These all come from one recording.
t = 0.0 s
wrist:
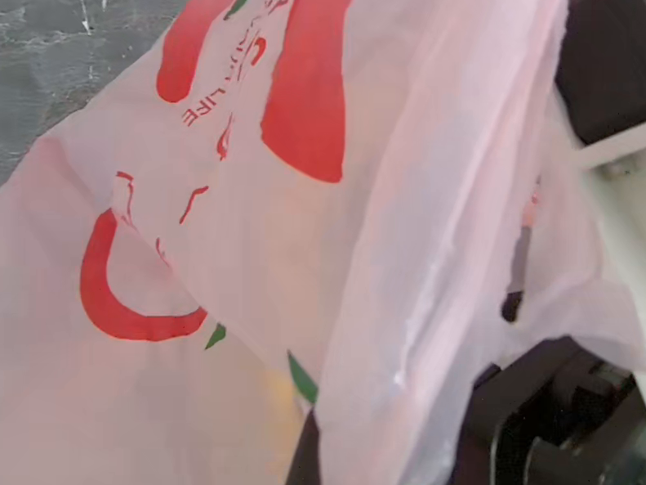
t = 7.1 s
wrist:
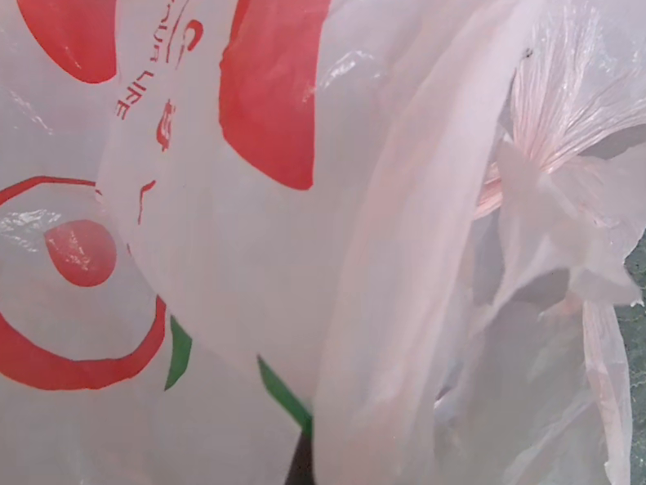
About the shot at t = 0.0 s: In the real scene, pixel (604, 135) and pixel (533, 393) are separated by 5 cm, point to point.
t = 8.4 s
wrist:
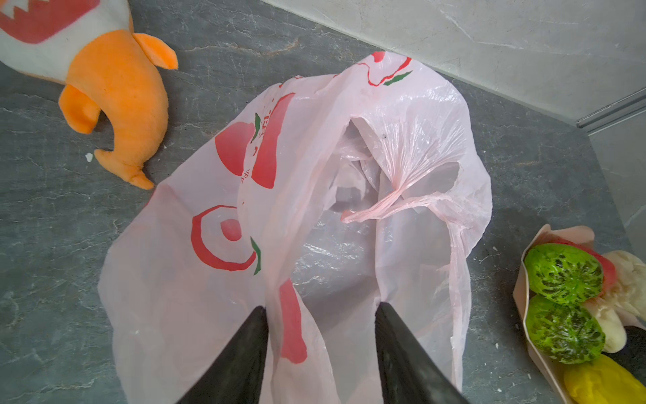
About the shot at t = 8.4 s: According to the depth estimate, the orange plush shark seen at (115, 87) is 22 cm from the camera.
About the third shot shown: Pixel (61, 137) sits 25 cm from the camera.
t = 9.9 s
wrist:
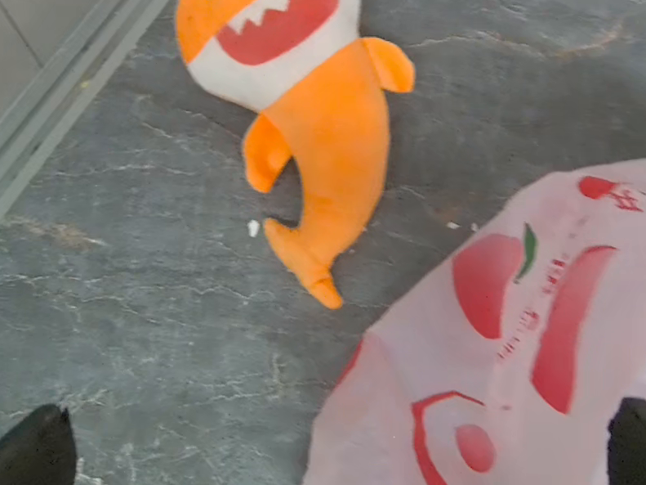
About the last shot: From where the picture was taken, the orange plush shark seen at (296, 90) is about 32 cm away.
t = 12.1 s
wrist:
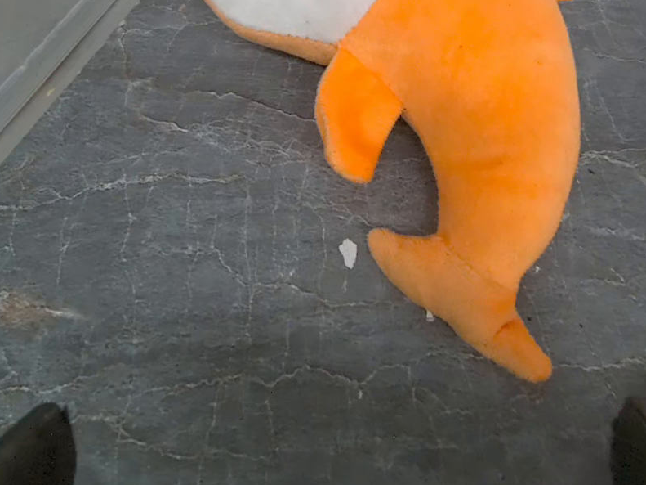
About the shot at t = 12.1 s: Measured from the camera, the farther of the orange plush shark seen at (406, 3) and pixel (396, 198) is pixel (396, 198).
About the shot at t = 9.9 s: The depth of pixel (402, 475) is 25 cm.
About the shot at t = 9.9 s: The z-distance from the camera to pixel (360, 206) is 33 cm.
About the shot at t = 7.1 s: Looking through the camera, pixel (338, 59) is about 9 cm away.
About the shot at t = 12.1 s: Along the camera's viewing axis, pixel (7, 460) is 9 cm out.
